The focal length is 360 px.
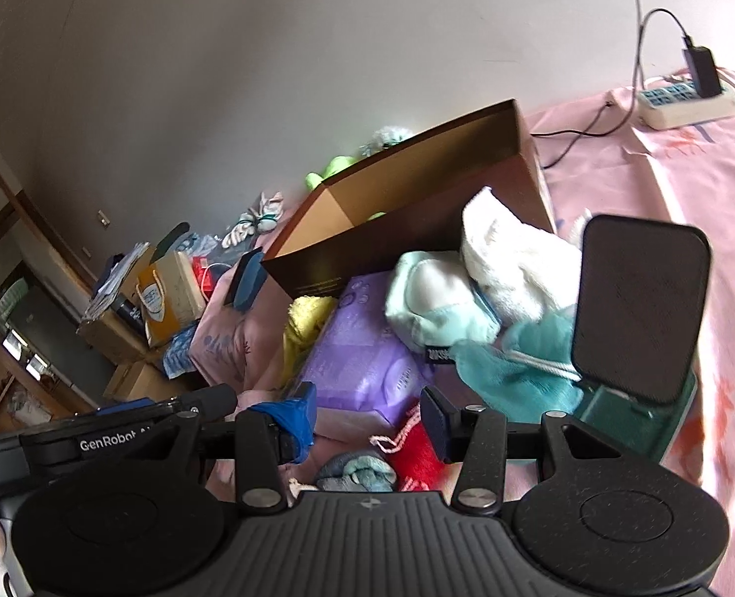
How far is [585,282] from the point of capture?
0.160 meters

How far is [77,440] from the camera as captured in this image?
0.359ft

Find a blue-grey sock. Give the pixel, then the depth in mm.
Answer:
(357,473), 224 mm

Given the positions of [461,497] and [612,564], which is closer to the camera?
[612,564]

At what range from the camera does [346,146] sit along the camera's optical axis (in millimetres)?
809

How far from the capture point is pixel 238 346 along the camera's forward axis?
0.616 metres

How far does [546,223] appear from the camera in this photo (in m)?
0.287

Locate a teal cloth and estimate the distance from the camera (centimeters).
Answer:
(514, 360), 21.7 centimeters

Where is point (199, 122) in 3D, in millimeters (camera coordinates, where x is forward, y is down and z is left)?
(880, -501, 478)

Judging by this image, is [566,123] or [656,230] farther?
[566,123]

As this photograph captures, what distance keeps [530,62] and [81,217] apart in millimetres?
2115

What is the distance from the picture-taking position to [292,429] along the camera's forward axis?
0.302 ft

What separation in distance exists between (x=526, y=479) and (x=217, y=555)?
0.647ft

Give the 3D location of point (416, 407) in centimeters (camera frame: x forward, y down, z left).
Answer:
(24.1, 7.4, -3.3)

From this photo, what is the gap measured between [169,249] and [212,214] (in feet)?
0.725

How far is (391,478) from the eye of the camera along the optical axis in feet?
0.730

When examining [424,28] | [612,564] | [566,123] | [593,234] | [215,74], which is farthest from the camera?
[215,74]

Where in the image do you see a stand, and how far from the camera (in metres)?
[639, 305], 0.135 metres

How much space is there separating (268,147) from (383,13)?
1.523ft

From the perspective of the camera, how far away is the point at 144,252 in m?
1.185
